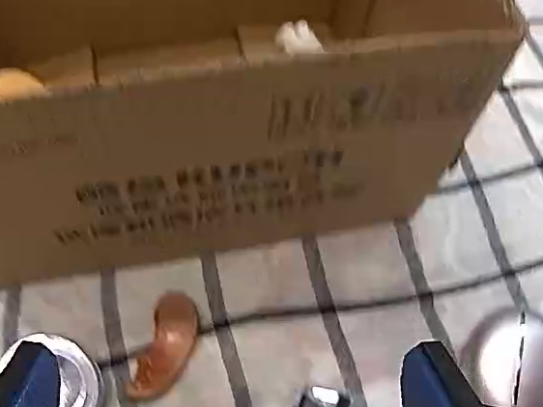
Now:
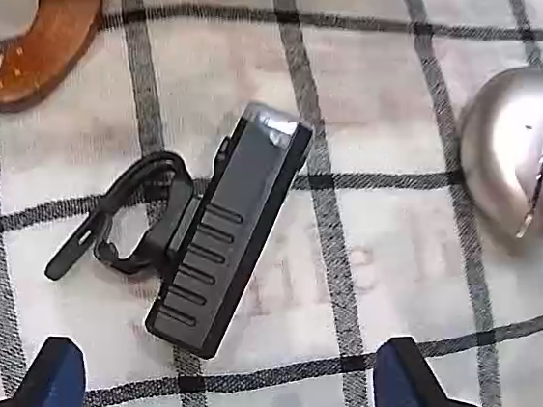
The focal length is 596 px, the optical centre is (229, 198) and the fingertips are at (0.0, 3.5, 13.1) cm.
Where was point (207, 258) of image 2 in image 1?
out of view
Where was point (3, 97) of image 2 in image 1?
[142, 393]
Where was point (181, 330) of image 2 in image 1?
out of view
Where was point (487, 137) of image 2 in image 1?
[475, 370]
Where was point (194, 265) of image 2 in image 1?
out of view
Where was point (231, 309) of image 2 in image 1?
out of view
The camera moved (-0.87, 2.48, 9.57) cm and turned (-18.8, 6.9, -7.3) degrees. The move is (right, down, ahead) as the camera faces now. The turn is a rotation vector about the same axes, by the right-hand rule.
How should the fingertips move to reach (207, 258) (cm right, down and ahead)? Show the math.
Same point in image 1: out of view, so can't triangulate
Estimated depth ≈ 15.4 cm
Right of the camera = (x - centre x) * depth / focal length = (207 - 229) * 15.4 / 596 = -0.6 cm
Down from the camera = (y - centre y) * depth / focal length = (258 - 198) * 15.4 / 596 = 1.6 cm
From the fingertips = (right, down, depth) - fingertips = (-0.6, 1.6, 15.4) - (0.0, 3.5, 13.1) = (-0.6, -1.9, 2.3) cm
If I closed now, would that point be between the fingertips? no
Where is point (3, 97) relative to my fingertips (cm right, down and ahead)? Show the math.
Same point in image 1: (142, 393)
Lens distortion: too large to triangulate
Estimated depth ≈ 16.7 cm
Right of the camera ≈ -6.8 cm
Down from the camera ≈ -3.0 cm
From the fingertips = (right, down, depth) - fingertips = (-6.8, -3.0, 16.7) - (0.0, 3.5, 13.1) = (-6.8, -6.5, 3.6) cm
If I closed now, would that point be between the fingertips? no
